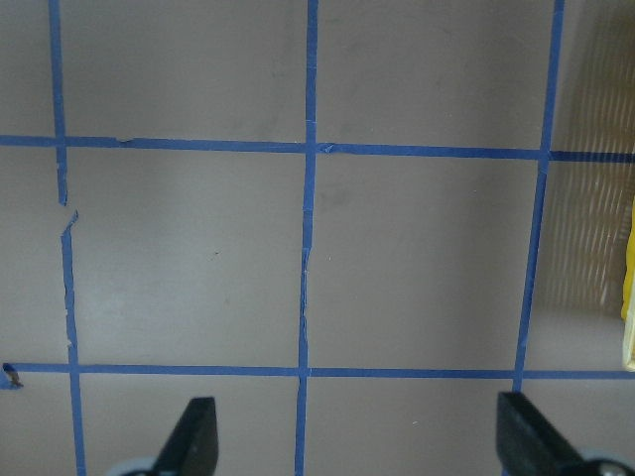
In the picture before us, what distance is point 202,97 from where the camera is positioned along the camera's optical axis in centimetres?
44.8

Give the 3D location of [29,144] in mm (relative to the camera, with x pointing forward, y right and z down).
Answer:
(450, -284, -92)

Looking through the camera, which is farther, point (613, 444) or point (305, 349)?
point (613, 444)

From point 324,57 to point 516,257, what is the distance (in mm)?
284

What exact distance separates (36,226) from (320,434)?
0.373 m

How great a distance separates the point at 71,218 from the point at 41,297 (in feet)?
0.302

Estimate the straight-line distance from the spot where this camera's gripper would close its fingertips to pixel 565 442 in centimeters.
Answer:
6.8

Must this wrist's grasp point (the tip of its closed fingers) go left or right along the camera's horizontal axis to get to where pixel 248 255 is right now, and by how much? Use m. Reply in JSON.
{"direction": "left", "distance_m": 0.085}

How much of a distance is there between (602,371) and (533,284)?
13.6 cm

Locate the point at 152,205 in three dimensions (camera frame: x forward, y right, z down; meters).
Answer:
(0.465, -0.168, -0.033)

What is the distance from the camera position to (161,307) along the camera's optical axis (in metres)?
0.485

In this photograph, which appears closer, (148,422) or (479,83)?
(479,83)

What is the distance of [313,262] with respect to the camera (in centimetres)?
48.1

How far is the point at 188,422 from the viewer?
12.7 cm

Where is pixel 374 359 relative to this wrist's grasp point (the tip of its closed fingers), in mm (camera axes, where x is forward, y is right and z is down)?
(343, 48, 75)

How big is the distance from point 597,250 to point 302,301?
318mm

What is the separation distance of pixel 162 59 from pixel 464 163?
313 millimetres

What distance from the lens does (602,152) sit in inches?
18.50

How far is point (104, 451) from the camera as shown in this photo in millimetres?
513

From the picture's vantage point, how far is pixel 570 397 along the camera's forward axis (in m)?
0.519

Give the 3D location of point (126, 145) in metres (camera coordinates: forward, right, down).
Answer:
(0.453, -0.190, -0.091)

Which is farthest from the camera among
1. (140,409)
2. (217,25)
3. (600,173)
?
(140,409)

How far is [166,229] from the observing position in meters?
0.470

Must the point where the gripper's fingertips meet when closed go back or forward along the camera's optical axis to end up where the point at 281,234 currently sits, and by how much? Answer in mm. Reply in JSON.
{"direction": "forward", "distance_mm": 314}

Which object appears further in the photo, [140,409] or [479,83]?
[140,409]

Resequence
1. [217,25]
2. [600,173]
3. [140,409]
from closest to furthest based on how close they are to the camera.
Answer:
[217,25]
[600,173]
[140,409]

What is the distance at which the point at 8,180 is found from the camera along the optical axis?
0.456 m
